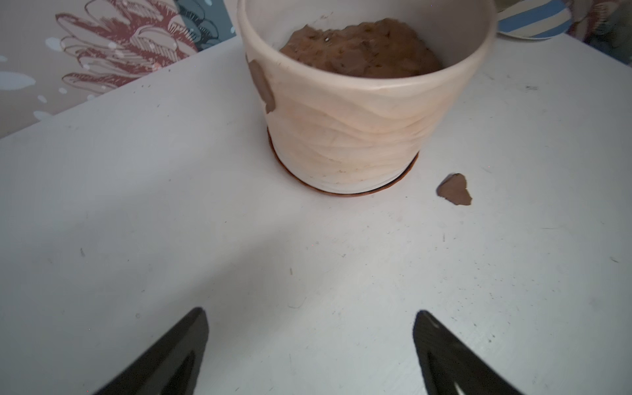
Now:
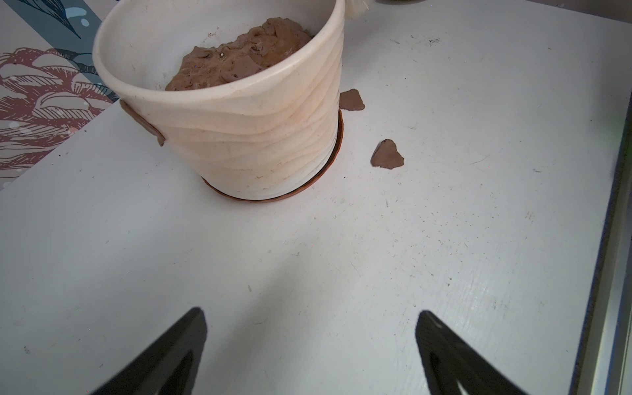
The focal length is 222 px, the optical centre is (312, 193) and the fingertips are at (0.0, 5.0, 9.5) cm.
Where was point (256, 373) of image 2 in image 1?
[280, 353]
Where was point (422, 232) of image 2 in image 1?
[474, 279]
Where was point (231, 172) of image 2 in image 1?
[319, 159]
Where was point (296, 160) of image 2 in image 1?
[382, 167]
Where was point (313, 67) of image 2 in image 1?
[452, 88]
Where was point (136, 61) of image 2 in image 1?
[260, 23]
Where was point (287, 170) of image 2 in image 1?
[368, 173]
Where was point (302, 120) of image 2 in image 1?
[412, 133]
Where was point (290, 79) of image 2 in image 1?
[431, 92]
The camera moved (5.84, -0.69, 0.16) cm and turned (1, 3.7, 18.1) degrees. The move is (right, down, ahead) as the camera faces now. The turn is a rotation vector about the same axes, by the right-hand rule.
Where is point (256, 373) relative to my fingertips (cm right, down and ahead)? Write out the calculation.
Match in image 1: (280, 353)
Lens distortion: small
Corrected for the turn = (280, 353) rotated by (-1, -3.7, -18.1) degrees = (318, 364)
Parallax in x = 318 - 256 = 62 px
Pixels from centre = 318 - 312 = 6 px
Depth = (focal length × move right - pixels from centre × move ahead) / parallax = (222 × 5.84 - 6 × 0.16) / 62 = (1296.48 - 0.96) / 62 = 1295.52 / 62 = 20.9 cm
Right of the camera ≈ -5.3 cm
Down from the camera ≈ 15.9 cm
From the fingertips = (right, down, depth) - fingertips = (-5.3, 15.9, 20.9) - (0.0, 5.0, 9.5) = (-5.3, 10.9, 11.4) cm
Between the fingers? no
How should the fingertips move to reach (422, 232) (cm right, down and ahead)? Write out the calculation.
Match in image 1: (474, 279)
Lens distortion: small
Corrected for the turn = (474, 279) rotated by (-1, -3.7, -18.1) degrees = (472, 229)
Parallax in x = 472 - 422 = 50 px
Pixels from centre = 472 - 312 = 160 px
Depth = (focal length × move right - pixels from centre × move ahead) / parallax = (222 × 5.84 - 160 × 0.16) / 50 = (1296.48 - 25.6) / 50 = 1270.88 / 50 = 25.4 cm
Right of the camera ≈ 12.7 cm
Down from the camera ≈ 4.3 cm
From the fingertips = (right, down, depth) - fingertips = (12.7, 4.3, 25.4) - (0.0, 5.0, 9.5) = (12.7, -0.7, 15.9) cm
Between the fingers? no
